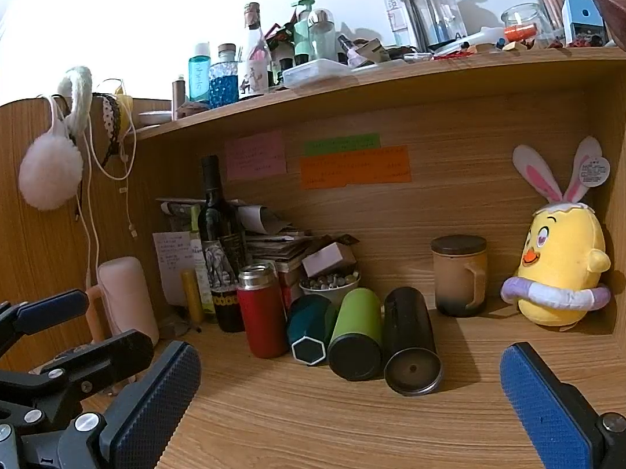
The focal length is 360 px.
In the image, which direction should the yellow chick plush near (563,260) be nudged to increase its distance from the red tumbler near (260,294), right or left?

right

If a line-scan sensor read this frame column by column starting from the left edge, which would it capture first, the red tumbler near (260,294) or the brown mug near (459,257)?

the red tumbler

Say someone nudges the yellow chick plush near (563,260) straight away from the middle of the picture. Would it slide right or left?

right

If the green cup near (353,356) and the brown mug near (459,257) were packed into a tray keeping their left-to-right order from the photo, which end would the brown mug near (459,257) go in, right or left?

right

